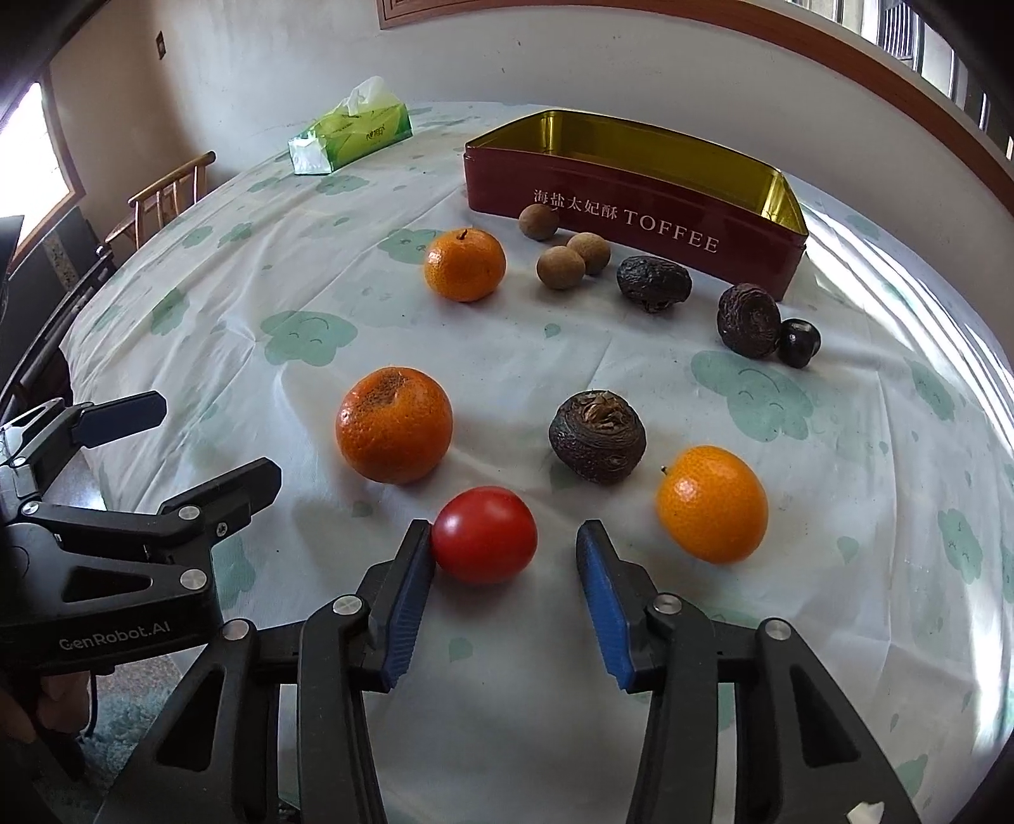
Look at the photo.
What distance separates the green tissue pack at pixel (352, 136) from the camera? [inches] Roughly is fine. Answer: Somewhere near 13 inches.
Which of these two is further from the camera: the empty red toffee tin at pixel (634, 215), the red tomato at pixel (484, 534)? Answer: It's the empty red toffee tin.
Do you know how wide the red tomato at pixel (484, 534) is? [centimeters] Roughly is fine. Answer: Somewhere near 3 centimeters.
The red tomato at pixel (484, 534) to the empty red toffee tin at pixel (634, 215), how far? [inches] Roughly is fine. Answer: Looks like 8 inches.
